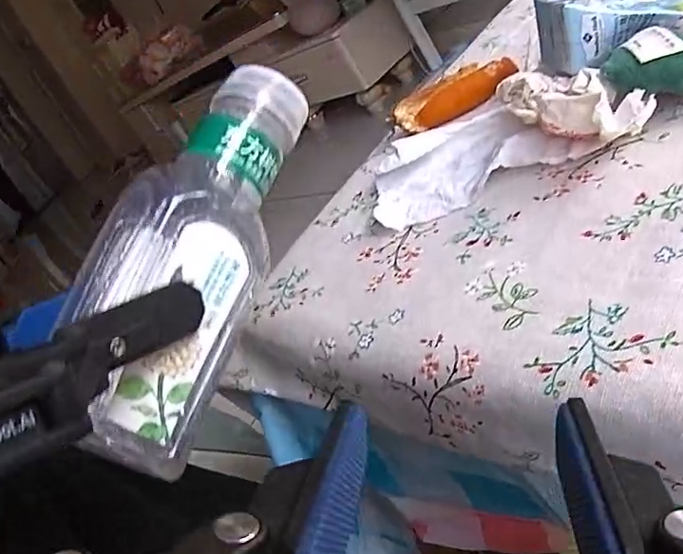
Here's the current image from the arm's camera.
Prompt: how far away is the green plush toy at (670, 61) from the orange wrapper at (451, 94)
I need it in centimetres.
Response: 17.7 centimetres

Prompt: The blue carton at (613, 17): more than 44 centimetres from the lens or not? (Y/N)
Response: N

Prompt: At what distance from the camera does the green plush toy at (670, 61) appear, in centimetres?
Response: 25.2 centimetres

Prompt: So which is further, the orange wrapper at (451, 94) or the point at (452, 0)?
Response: the point at (452, 0)

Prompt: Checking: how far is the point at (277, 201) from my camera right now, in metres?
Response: 1.717 metres

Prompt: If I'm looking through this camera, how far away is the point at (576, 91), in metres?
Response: 0.283 metres

